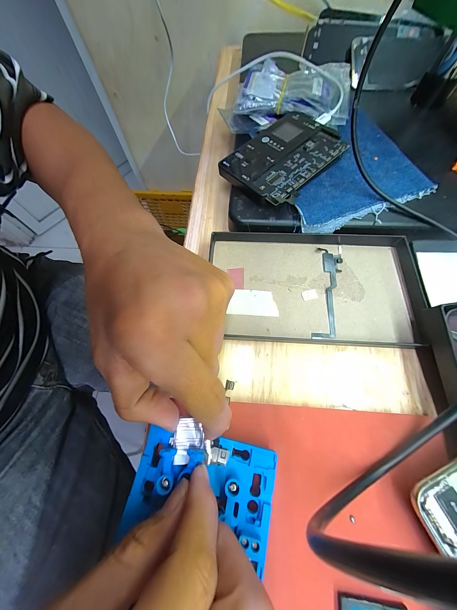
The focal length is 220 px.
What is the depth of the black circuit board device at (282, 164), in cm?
21.0
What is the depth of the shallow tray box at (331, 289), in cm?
18.3
